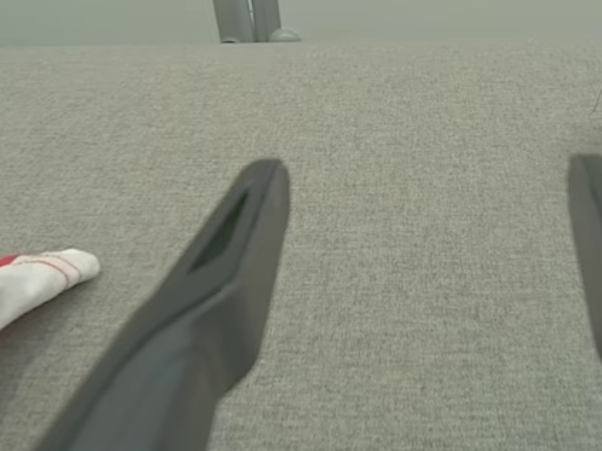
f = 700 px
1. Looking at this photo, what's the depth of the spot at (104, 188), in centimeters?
about 33.6 centimeters
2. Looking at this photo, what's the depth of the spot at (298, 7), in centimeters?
about 75.7 centimeters
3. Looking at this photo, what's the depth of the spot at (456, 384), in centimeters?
about 24.0 centimeters
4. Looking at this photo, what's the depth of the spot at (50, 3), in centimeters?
about 77.0 centimeters
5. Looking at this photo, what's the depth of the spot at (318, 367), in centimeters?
about 25.1 centimeters
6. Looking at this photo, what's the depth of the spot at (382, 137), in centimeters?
about 35.1 centimeters
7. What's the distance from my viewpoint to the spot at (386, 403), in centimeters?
about 23.8 centimeters
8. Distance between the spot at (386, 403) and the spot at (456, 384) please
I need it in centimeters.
about 2.4 centimeters
